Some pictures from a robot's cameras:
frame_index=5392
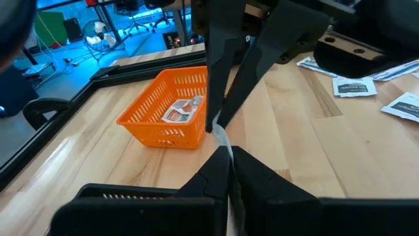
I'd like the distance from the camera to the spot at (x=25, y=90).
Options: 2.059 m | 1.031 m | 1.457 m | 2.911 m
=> 2.911 m
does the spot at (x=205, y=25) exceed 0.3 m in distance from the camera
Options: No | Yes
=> No
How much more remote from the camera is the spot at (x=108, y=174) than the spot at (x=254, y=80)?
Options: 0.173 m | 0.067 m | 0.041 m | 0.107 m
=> 0.173 m
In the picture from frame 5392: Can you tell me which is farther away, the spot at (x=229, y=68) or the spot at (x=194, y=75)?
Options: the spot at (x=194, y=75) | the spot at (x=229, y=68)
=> the spot at (x=194, y=75)
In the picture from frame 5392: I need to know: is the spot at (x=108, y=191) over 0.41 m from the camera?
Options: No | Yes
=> No
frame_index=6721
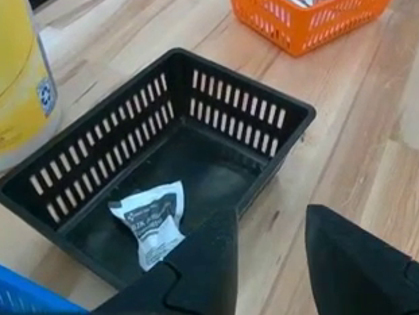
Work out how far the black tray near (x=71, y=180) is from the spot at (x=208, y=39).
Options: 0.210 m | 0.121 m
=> 0.210 m
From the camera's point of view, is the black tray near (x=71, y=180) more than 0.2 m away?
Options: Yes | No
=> Yes
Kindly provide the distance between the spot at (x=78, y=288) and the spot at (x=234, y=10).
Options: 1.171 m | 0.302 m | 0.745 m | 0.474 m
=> 0.302 m
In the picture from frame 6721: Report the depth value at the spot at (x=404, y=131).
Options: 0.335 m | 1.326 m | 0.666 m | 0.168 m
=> 0.335 m
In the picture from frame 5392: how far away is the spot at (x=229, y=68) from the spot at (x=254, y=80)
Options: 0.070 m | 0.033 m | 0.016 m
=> 0.016 m
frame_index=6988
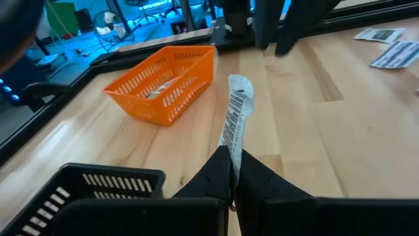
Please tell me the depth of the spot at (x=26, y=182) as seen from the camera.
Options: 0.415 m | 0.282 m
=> 0.282 m
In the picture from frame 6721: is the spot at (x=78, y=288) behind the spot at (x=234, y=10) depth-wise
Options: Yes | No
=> No
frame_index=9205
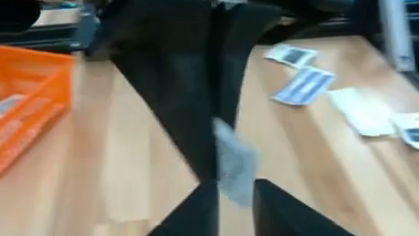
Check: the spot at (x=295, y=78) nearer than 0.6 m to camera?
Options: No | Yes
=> Yes
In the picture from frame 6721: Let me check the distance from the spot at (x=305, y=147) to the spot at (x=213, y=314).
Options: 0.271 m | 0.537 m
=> 0.271 m
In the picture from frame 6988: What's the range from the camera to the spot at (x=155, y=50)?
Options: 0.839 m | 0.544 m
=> 0.544 m
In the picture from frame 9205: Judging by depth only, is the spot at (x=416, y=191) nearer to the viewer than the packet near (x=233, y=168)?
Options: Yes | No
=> No
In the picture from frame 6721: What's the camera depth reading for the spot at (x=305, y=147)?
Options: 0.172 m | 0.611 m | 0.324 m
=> 0.324 m
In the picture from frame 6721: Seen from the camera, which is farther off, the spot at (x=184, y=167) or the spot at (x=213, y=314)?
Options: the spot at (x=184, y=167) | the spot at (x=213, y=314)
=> the spot at (x=184, y=167)
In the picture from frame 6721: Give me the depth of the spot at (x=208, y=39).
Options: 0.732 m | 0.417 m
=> 0.417 m
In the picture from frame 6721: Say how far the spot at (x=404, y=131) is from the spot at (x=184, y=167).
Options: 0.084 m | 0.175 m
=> 0.175 m
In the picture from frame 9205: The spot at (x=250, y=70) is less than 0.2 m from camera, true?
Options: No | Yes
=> No
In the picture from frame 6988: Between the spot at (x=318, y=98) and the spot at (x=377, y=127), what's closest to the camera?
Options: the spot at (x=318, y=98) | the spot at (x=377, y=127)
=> the spot at (x=377, y=127)
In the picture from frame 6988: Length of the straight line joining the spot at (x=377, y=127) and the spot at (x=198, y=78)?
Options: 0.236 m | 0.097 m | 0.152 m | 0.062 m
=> 0.236 m
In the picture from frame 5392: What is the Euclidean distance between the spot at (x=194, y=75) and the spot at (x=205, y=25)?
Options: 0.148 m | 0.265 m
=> 0.265 m
